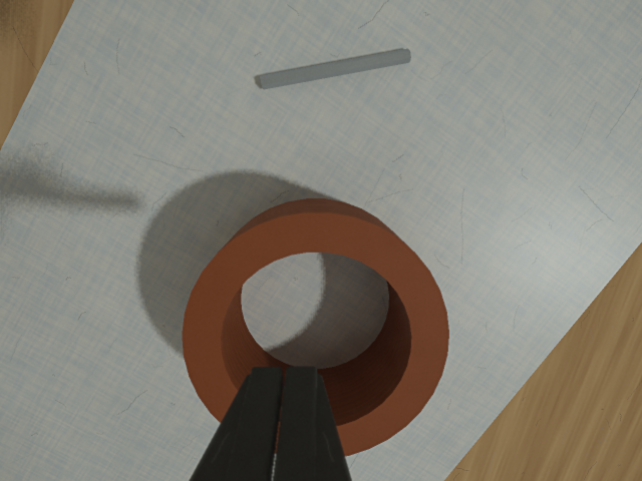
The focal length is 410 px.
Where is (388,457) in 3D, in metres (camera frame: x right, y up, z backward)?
(0.038, -0.122, -0.230)

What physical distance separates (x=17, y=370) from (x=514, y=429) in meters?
0.270

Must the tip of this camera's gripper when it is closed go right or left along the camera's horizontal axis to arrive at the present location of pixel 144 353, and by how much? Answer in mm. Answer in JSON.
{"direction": "left", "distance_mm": 83}

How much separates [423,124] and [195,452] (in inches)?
8.34

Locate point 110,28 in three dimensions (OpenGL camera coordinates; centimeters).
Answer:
(-9.3, 9.4, -18.0)

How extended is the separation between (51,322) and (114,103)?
0.115 m

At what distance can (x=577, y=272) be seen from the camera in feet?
0.687

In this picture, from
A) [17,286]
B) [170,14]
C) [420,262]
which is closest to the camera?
[420,262]

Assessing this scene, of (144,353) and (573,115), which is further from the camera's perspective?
(144,353)

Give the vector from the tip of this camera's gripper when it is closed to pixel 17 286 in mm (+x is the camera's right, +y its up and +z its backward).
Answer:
(-143, 10, -106)

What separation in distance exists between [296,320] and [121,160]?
0.115 meters

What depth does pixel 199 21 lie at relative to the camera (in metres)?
0.181

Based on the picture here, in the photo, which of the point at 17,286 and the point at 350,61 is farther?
the point at 17,286

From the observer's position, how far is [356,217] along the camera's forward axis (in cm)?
15.2

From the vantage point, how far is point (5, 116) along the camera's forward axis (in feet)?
0.615

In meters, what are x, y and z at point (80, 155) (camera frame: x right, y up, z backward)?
(-0.113, 0.040, -0.191)

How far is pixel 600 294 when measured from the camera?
21.3 cm

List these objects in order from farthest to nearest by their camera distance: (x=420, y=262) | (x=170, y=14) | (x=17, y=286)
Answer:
(x=17, y=286), (x=170, y=14), (x=420, y=262)

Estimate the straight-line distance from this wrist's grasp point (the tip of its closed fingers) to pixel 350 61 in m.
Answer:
0.141

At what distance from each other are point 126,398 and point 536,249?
0.747 ft

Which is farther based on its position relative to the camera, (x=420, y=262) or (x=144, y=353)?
(x=144, y=353)

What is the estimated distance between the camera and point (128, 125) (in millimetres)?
189

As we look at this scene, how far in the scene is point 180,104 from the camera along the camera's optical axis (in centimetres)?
18.8

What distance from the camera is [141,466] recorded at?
0.227 metres

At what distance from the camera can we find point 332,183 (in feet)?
0.646

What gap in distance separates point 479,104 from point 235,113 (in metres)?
0.114
